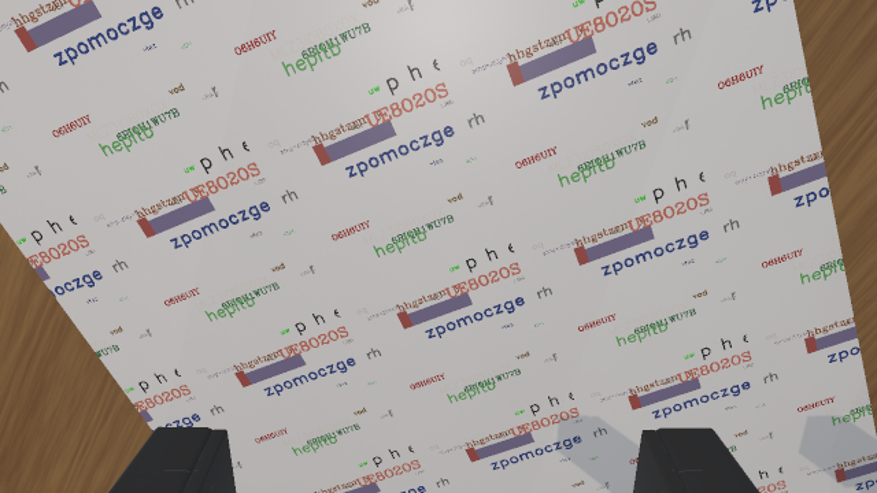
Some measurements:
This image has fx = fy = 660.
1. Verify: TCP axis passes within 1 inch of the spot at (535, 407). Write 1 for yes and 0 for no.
0
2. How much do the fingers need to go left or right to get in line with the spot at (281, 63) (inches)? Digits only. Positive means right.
-1.5
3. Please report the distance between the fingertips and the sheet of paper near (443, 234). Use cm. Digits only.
8.9
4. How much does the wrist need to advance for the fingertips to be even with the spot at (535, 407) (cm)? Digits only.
9.0
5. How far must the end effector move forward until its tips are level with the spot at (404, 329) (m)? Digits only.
0.090
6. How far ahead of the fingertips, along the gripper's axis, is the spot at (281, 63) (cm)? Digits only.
8.9
